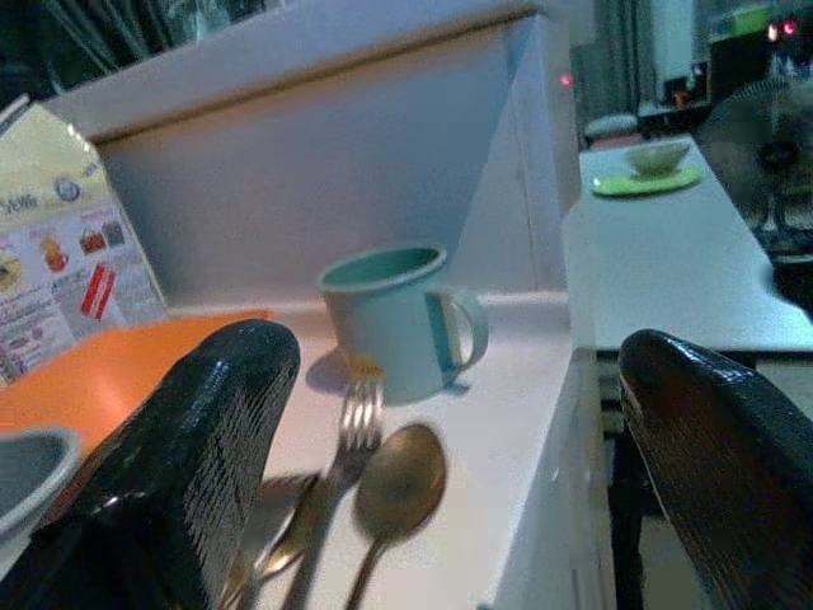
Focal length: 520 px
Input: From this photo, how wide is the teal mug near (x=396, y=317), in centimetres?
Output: Maybe 7.1 centimetres.
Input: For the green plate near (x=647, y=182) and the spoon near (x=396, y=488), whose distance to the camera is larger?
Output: My answer is the green plate.
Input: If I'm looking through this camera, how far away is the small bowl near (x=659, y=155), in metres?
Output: Its depth is about 1.080 metres.
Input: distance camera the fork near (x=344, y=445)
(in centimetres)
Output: The depth is 28.3 centimetres.
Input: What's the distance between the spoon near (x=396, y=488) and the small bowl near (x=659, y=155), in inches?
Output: Close to 42.1 inches.
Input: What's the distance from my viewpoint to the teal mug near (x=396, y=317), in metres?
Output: 0.293 metres, roughly.
